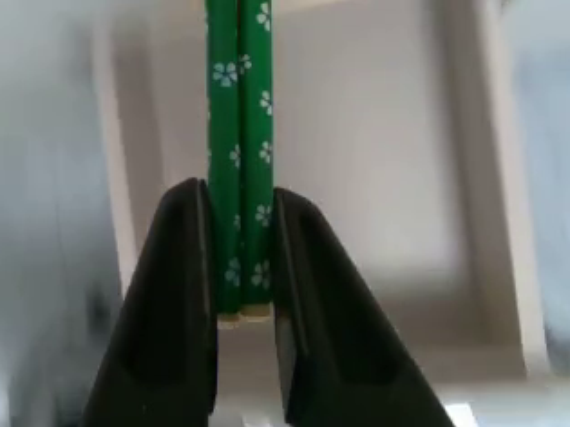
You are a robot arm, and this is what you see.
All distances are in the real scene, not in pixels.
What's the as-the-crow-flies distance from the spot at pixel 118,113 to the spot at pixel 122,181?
I get 65 millimeters.
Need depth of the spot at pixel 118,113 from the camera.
That's 539 millimeters.
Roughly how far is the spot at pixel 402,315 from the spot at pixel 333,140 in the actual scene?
About 198 millimeters.
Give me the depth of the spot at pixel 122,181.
About 552 millimeters.
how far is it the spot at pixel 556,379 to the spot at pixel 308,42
approx 380 millimeters
